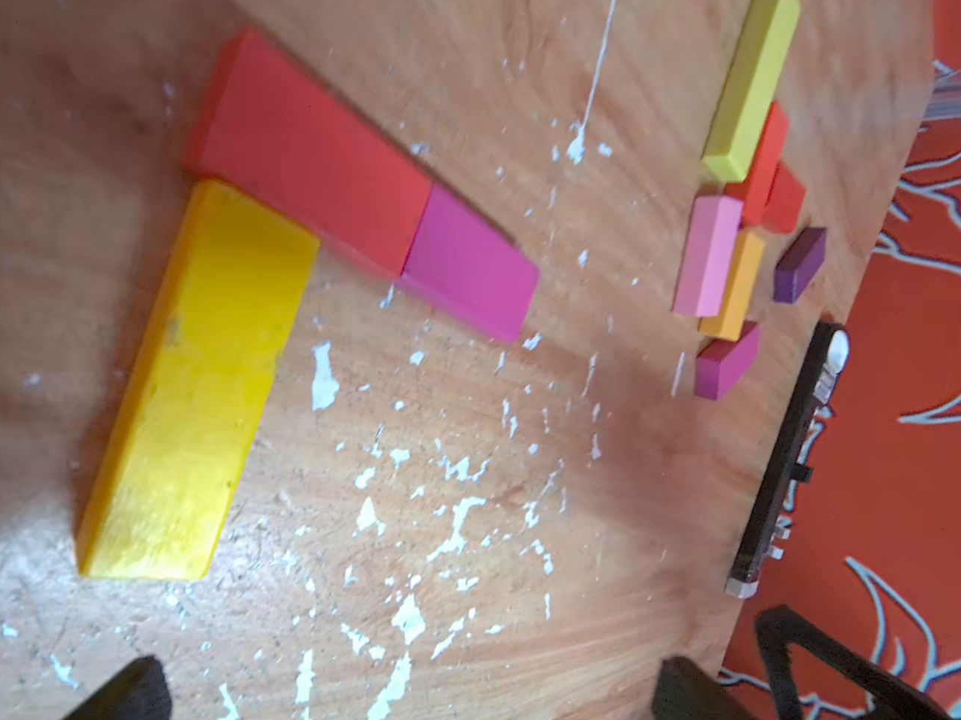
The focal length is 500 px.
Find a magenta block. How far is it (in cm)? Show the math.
Pixel: (465, 276)
Opposite edges: (442, 308), (496, 231)
Size in pixels = √((496 - 442)² + (308 - 231)²) = 94 px
Real size ≈ 3.1 cm
Distance from the camera = focal length × real size / size in pixels = 500 × 3.1 / 94 = 16.5 cm
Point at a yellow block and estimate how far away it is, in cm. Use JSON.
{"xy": [196, 384], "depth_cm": 11.9}
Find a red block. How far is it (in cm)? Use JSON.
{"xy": [311, 169], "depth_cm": 12.3}
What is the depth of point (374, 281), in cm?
15.8
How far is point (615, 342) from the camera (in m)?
0.259
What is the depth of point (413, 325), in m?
0.173
